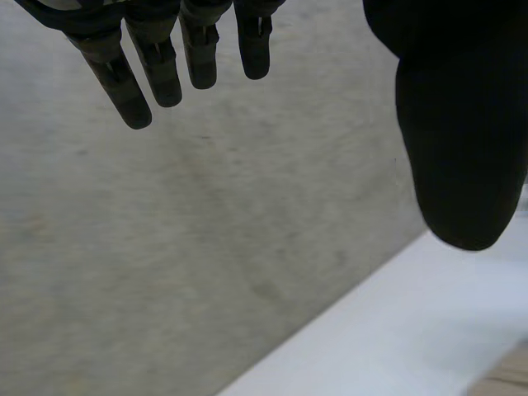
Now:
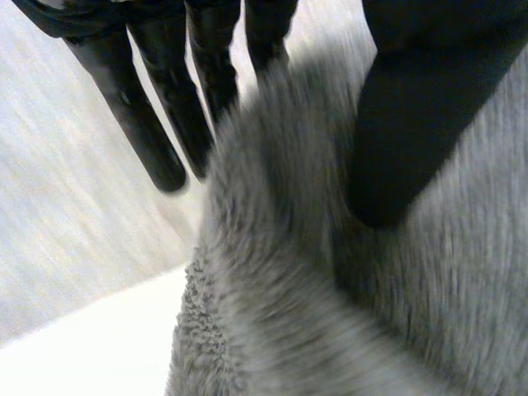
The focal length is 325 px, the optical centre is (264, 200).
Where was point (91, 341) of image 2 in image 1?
out of view
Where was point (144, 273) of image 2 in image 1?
[255, 355]
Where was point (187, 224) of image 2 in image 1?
[283, 298]
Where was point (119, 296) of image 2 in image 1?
[238, 383]
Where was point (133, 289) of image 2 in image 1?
[249, 374]
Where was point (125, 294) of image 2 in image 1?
[244, 380]
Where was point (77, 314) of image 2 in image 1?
out of view
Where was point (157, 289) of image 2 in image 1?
[273, 371]
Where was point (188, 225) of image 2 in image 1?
[284, 299]
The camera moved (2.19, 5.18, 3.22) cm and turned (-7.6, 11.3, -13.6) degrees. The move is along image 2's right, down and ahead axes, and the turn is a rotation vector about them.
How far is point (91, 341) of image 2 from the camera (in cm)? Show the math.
Same point in image 1: out of view, so can't triangulate
Depth: about 41.4 cm
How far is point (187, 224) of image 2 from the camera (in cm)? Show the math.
Same point in image 1: (283, 298)
Lens distortion: small
Corrected for the turn = (283, 298) rotated by (7.6, -11.3, 13.6) degrees = (201, 248)
Disparity in y = 248 - 224 = 24 px
Pixels from centre = 248 - 200 = 48 px
Depth = (focal length * move down - pixels from centre * move ahead) / disparity = (325 * 5.18 - 48 * 3.22) / 24 = (1683.5 - 154.56) / 24 = 1528.94 / 24 = 63.7 cm
